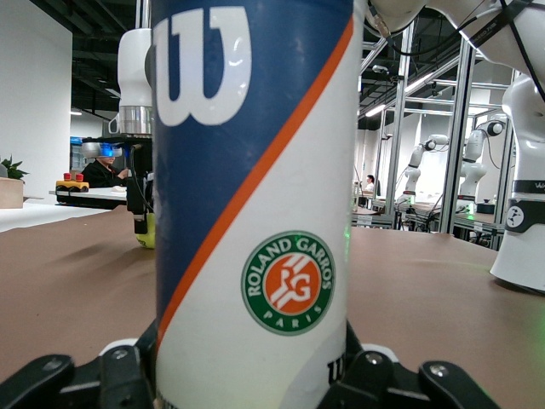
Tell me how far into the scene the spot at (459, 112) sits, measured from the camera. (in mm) 1186 mm
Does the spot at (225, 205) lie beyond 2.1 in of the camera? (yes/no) yes
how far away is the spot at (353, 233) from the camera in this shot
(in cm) 104.3 cm
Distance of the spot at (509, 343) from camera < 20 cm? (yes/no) no
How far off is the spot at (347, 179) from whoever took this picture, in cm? 9.8 cm
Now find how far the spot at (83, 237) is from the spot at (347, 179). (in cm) 72.1 cm
